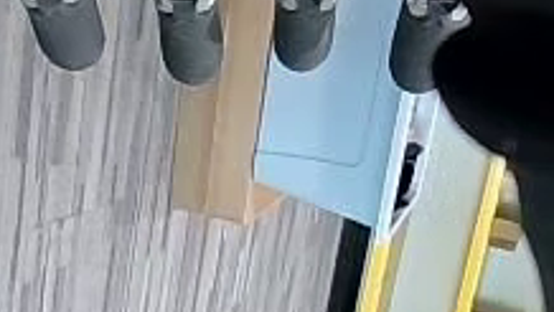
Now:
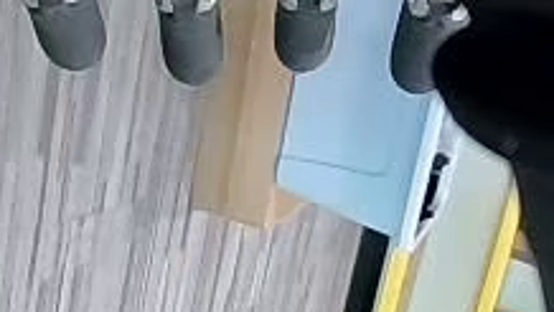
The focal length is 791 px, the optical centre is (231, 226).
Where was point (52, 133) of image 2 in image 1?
[28, 134]
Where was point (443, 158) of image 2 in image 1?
[416, 147]
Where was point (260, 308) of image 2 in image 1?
[243, 303]
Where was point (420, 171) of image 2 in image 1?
[393, 160]
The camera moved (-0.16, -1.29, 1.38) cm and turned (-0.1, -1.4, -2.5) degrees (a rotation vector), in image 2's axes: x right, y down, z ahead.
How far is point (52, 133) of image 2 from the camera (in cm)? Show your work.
Same point in image 1: (28, 134)
Lens distortion: small
With the camera's turn undone = (28, 134) rotated by (0.1, 1.4, 2.5) degrees = (53, 125)
Parallax in y = 125 − 133 = -8 px, too small to triangulate
Estimated depth ≈ 102.4 cm
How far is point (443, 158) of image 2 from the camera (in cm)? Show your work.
Same point in image 1: (416, 147)
Lens distortion: small
With the camera's turn undone = (416, 147) rotated by (0.1, 1.4, 2.5) degrees = (440, 154)
Parallax in y = 154 − 158 = -4 px, too small to triangulate
Estimated depth ≈ 151.4 cm
